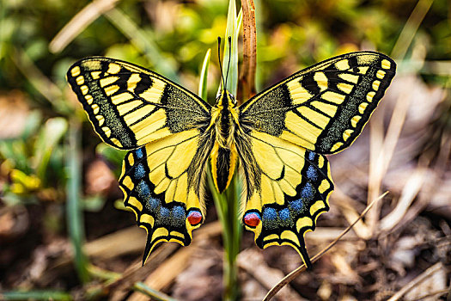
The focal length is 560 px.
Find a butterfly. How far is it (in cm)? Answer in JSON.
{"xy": [232, 141], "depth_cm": 12.9}
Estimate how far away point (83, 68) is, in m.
0.127
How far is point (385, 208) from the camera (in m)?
0.166
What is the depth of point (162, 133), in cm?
13.1
